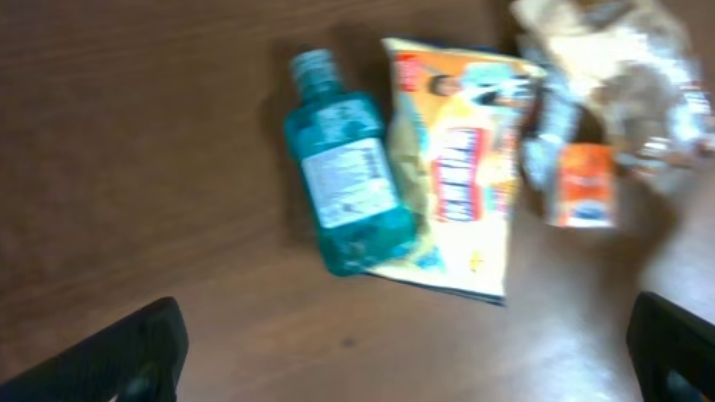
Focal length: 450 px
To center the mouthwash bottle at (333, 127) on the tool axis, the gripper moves 5.9 centimeters to the left and 5.7 centimeters down.
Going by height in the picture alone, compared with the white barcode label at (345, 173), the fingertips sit lower.
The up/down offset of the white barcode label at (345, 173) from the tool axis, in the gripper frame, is 8.8 centimeters down.
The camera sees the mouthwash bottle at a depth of 34.6 centimeters.
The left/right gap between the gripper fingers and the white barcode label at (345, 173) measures 4.9 centimeters to the left.
